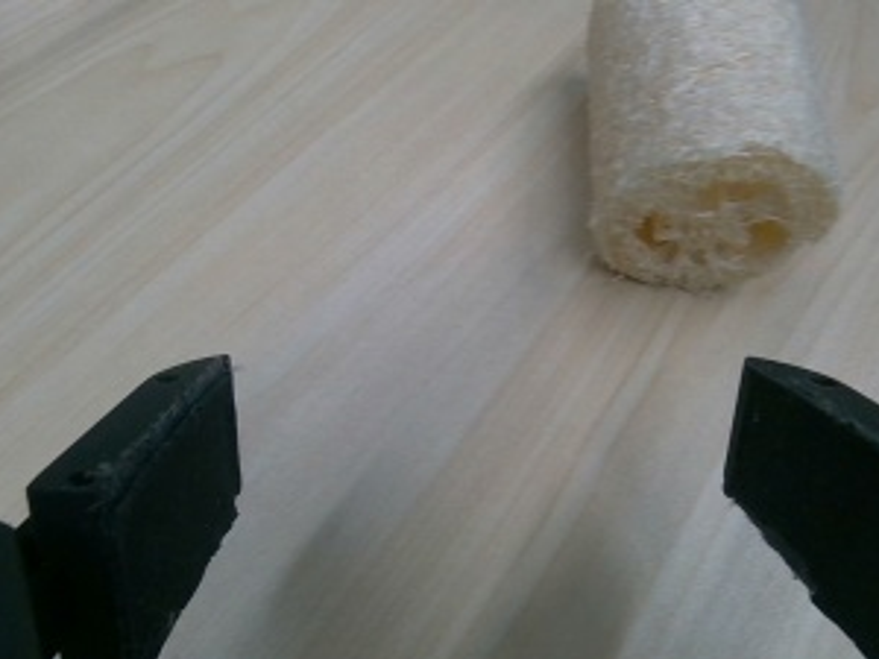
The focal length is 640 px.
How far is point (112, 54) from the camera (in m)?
0.19
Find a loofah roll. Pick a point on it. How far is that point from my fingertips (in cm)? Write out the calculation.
Where the fingertips would meet: pixel (482, 394), depth ≈ 11.4 cm
Loofah roll: pixel (713, 171), depth ≈ 11.7 cm
Forward = object depth − fingertip depth = 11.7 − 11.4 = 0.3 cm
Right of the fingertips ≈ 4.3 cm
Down from the fingertips ≈ -4.1 cm
Distance = √(forward² + right² + down²) = √(0.3² + 4.3² + (-4.1)²) = 5.9 cm
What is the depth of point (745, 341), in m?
0.15
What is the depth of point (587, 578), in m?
0.12
